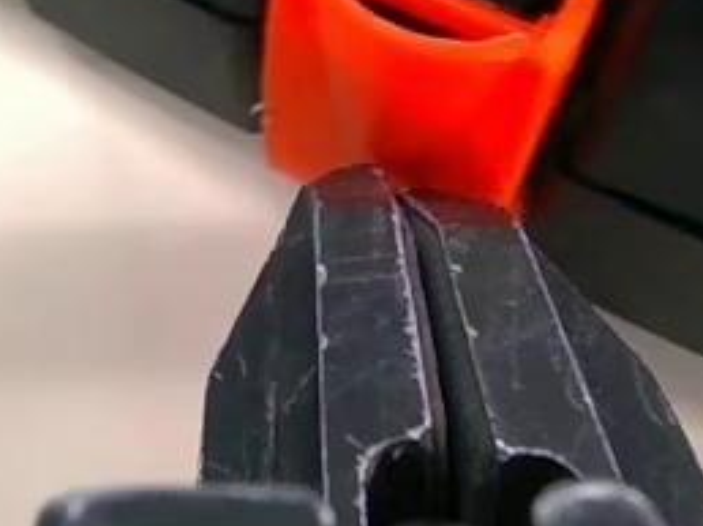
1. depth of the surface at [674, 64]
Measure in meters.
roughly 0.098 m
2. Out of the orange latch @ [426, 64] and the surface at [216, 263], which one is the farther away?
the surface at [216, 263]
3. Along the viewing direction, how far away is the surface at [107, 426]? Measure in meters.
roughly 0.128 m
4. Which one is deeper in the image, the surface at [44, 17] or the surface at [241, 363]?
the surface at [44, 17]
